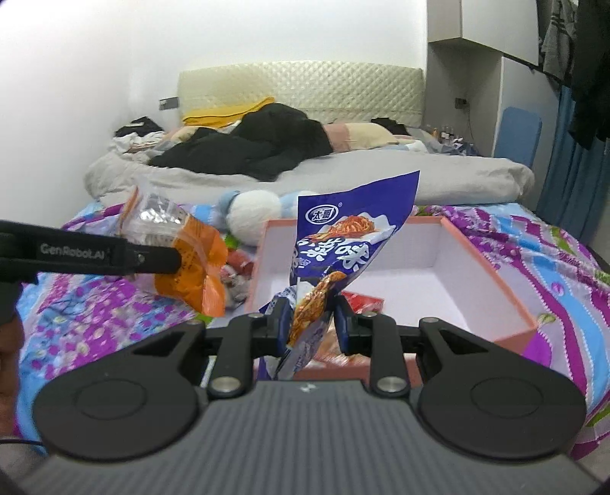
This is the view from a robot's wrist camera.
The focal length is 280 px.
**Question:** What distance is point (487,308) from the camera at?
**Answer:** 34.7 centimeters.

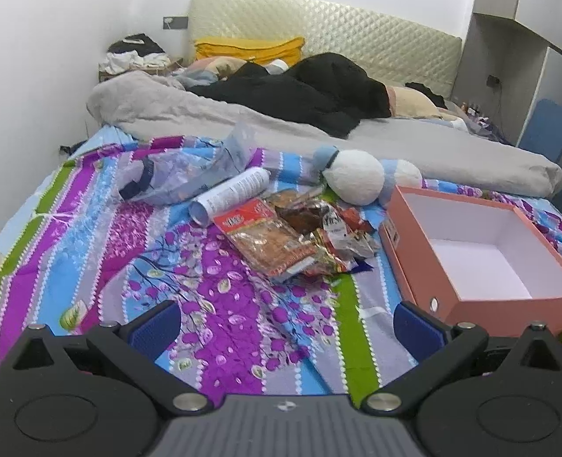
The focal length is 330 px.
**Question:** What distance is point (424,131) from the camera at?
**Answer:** 106.9 centimeters.

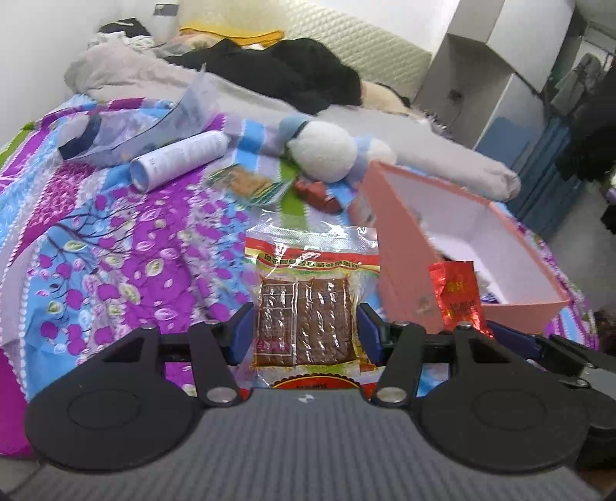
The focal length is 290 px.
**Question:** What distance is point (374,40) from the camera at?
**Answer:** 159.0 centimeters.

